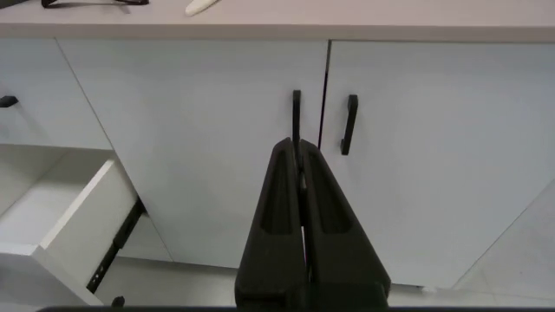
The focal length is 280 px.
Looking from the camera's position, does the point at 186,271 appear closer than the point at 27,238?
No

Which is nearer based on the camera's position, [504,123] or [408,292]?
[504,123]

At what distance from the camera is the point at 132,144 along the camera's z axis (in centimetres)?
50.1

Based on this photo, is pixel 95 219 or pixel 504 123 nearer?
pixel 504 123

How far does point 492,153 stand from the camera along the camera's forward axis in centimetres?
41.0

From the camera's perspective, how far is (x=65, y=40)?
1.245 feet

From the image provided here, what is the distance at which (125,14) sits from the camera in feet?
1.23

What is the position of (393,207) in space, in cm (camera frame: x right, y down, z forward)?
(21.1, 9.3, 51.8)

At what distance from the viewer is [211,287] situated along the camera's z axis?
85.2 cm

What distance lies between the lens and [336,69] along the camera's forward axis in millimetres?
355

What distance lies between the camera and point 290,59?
0.35 metres

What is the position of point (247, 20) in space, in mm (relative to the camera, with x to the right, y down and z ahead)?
(-36, -164, 340)

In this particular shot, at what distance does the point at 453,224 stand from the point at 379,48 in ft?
1.26

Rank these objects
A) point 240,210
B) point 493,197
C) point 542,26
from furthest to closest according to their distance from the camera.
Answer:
point 240,210 > point 493,197 > point 542,26

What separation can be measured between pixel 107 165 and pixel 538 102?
27.02 inches

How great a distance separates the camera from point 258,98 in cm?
40.0

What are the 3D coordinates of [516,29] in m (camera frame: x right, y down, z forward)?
(0.254, -0.136, 0.300)

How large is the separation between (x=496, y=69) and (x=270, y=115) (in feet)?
0.92

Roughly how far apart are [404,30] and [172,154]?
404mm

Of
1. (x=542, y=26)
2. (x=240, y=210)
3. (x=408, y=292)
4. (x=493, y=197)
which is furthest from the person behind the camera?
(x=408, y=292)

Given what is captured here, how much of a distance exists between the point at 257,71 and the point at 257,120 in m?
0.08

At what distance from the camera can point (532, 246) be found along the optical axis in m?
0.92

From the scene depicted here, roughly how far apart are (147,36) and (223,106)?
129mm
